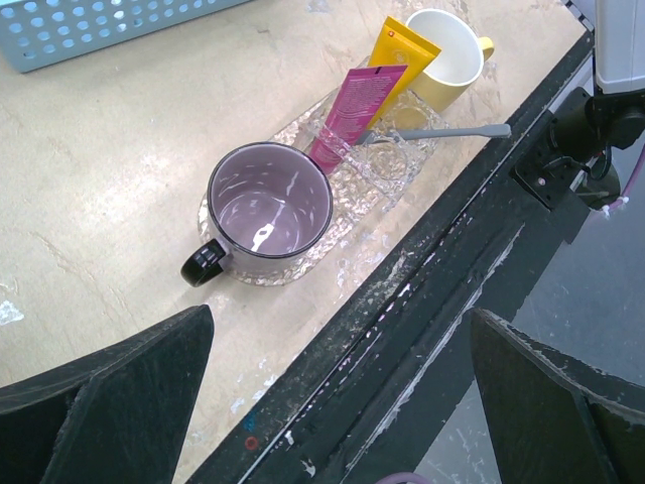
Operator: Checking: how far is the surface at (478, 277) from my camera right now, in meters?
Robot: The surface at (478, 277) sits about 0.444 m away.
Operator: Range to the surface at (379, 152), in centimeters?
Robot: Around 36.1 cm.
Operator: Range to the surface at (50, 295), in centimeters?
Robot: It's about 34.5 cm away.
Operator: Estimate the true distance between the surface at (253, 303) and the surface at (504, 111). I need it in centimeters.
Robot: Just about 39.0 cm.
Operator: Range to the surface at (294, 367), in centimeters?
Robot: Close to 37.7 cm.
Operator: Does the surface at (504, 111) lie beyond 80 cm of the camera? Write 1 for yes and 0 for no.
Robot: 0
